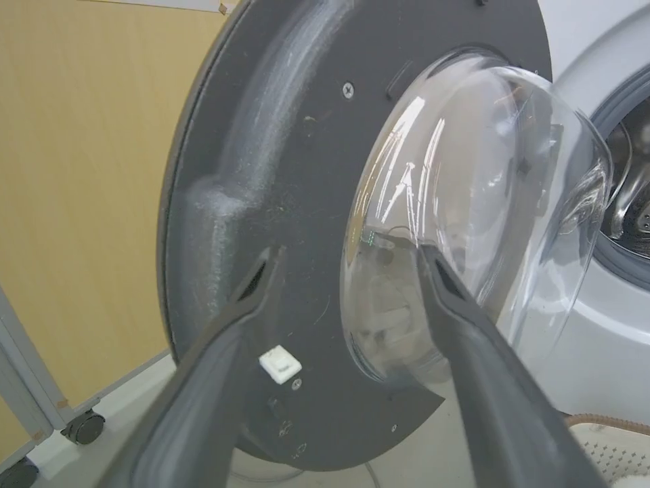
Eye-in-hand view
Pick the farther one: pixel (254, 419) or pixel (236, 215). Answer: Pixel (254, 419)
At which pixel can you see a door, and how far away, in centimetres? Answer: (265, 169), 16.4 centimetres
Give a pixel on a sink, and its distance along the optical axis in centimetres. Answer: I can't answer that: there isn't a sink in the photo.
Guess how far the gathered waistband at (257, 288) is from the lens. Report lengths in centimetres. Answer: I don't see any gathered waistband in this image.
